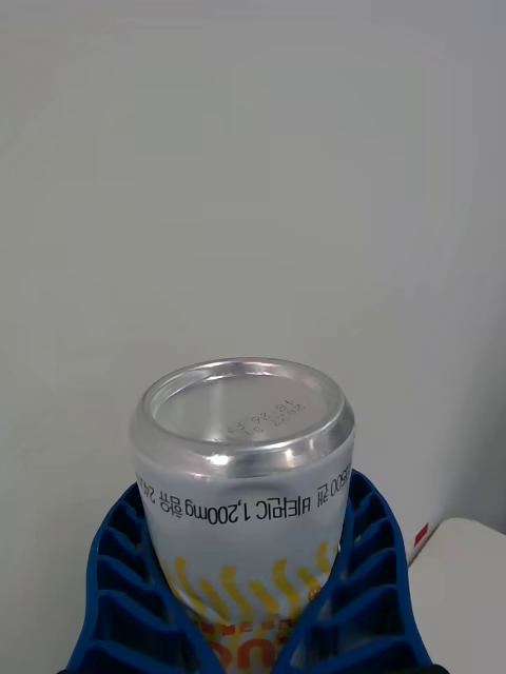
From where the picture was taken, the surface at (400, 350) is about 39.8 centimeters away.
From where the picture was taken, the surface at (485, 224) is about 46.0 centimeters away.
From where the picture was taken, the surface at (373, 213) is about 31.9 centimeters away.
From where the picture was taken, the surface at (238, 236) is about 23.5 centimeters away.
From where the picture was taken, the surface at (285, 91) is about 23.4 centimeters away.
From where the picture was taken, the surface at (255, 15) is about 21.0 centimeters away.
